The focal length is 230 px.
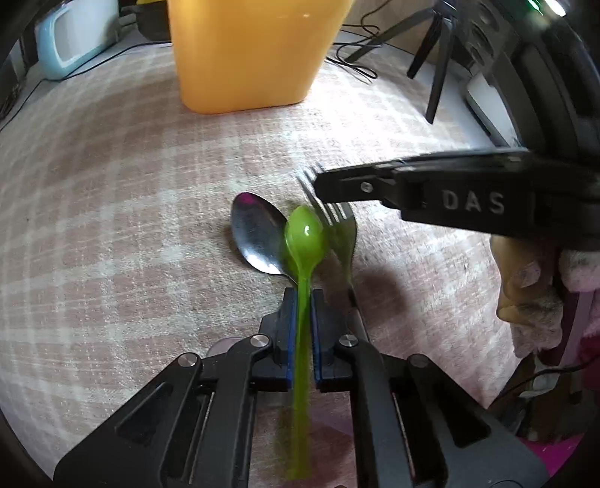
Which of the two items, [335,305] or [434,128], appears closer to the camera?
[335,305]

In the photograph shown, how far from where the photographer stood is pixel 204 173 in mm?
144

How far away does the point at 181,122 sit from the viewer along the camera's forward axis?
15.5 cm

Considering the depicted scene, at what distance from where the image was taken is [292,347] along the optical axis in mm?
78

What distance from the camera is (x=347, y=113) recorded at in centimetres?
20.6

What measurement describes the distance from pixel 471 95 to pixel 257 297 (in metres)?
0.589

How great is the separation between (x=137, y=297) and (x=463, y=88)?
0.820 metres

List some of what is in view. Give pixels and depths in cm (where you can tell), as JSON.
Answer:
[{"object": "yellow container", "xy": [255, 56], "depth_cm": 12.1}, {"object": "metal spoon", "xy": [255, 233], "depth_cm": 12.8}, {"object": "pale blue appliance", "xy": [71, 41]}, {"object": "blurred metal fork", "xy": [345, 233], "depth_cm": 14.8}, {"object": "green plastic spoon", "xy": [304, 233], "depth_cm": 13.0}]

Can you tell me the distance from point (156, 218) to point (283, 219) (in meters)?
0.082

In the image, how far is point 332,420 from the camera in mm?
108

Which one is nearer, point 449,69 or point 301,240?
point 301,240

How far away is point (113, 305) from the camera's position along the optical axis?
99 millimetres

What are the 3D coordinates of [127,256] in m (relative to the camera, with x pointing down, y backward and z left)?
(0.012, -0.112, 0.106)

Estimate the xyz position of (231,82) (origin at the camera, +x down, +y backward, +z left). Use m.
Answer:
(-0.115, -0.138, 0.051)

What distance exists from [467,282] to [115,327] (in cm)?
27.4

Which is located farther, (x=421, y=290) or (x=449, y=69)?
(x=449, y=69)

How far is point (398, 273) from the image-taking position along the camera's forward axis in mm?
155

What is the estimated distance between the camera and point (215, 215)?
0.447ft
